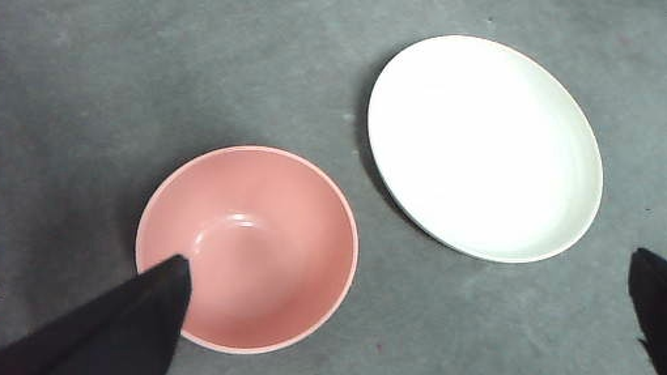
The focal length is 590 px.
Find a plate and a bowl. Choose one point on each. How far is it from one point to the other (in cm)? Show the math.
Plate: at (484, 146), depth ≈ 49.6 cm
Bowl: at (247, 247), depth ≈ 38.7 cm
Offset in the image plane ≈ 17.8 cm
Depth offset = 49.6 - 38.7 = 10.9 cm
Straight-line distance = √(offset in the image plane² + depth offset²) = √(17.8² + 10.9²) = 20.9 cm
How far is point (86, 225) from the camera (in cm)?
36.9
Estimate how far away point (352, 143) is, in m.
0.460
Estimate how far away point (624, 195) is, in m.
0.527
